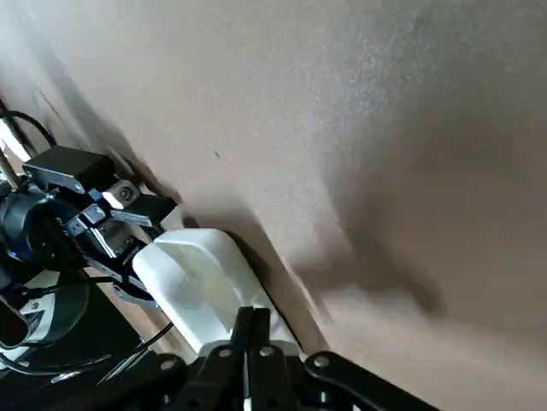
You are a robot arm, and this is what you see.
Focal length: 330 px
Operator: Tell which is farther away: the point at 385,141 or the box at 197,273.
Robot: the box at 197,273
Operator: I wonder if the point at 514,106 is further away from the camera than the point at 277,332. Write 1 for yes and 0 for no.
Robot: 0
Operator: Is the point at 448,128 nearer the camera than the point at 96,131, or is it the reverse?
Robot: the point at 448,128
Operator: Estimate the camera's range to the point at 235,74. Roughly is fine.
Robot: approx. 10 centimetres
Operator: Estimate depth: the point at 131,395. Roughly is fine.
Robot: approx. 9 centimetres
Operator: How far would I have to move to get from the box at 197,273 to the point at 96,131 in a straight line? Roughly is fine.
Robot: approx. 13 centimetres
Operator: Estimate the distance that separates the point at 448,128 and the point at 277,332. Roughly is fine.
Robot: approx. 15 centimetres
